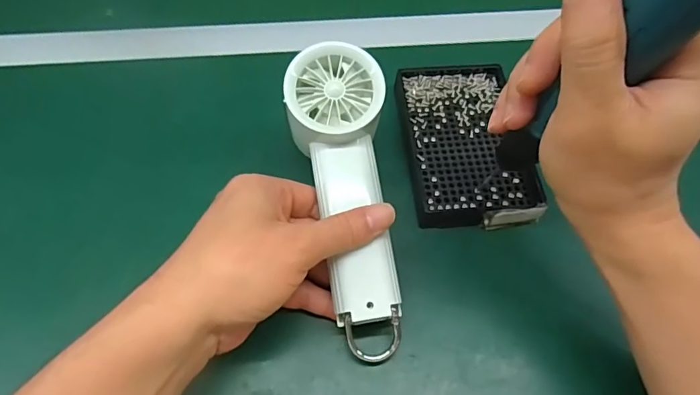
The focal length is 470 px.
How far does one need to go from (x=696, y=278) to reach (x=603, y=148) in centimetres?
7.7

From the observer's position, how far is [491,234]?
0.338m

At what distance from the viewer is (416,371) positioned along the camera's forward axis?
289 mm

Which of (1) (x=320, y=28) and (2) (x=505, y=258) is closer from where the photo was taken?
(2) (x=505, y=258)

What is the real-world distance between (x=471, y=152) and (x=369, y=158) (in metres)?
0.099

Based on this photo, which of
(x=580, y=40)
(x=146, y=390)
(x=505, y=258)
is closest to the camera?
(x=580, y=40)

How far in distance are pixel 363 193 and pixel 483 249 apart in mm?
103

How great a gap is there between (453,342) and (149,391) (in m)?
0.180

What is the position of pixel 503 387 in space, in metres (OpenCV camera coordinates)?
(0.095, 0.118, 0.289)

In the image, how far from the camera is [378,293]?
0.276 meters

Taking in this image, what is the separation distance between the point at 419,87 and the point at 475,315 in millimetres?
186

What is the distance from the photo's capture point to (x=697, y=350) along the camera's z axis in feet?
0.712

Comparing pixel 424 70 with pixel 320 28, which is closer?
pixel 424 70

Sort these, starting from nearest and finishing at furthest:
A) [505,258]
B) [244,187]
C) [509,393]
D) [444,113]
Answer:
[244,187] < [509,393] < [505,258] < [444,113]

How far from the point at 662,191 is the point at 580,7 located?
9.6 centimetres

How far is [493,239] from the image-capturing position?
0.336 m

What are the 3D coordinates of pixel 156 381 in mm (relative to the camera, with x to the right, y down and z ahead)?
(-92, 88, 222)

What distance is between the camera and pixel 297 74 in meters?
0.292

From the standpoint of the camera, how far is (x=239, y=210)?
0.249 m

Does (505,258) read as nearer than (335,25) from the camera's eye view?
Yes

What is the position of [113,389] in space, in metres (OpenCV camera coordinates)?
(-0.108, 0.087, 0.212)

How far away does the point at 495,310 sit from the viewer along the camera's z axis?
0.314 metres

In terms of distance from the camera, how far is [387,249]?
11.23 inches
